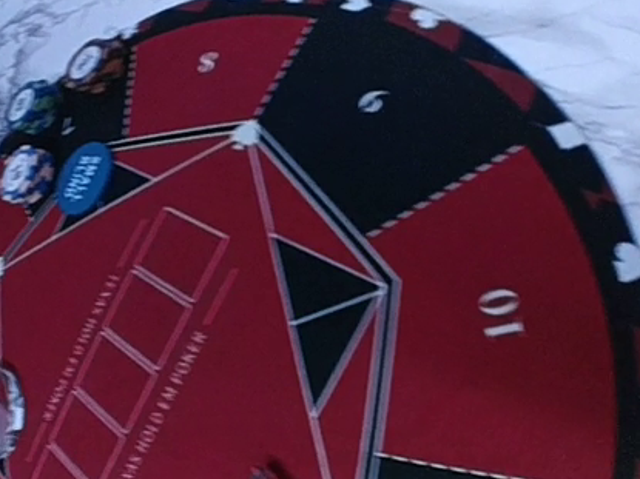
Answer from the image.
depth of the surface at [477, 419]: 183 millimetres
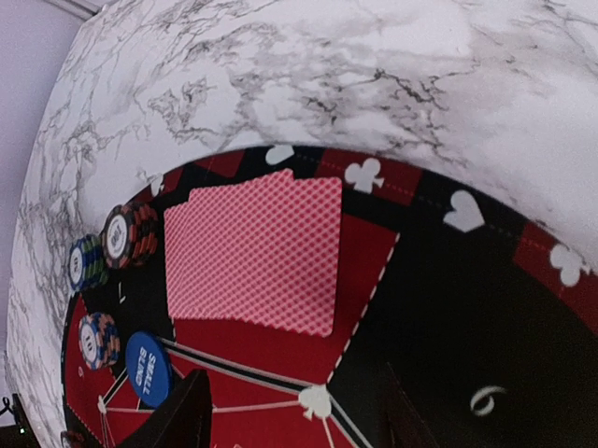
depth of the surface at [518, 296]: 88 millimetres
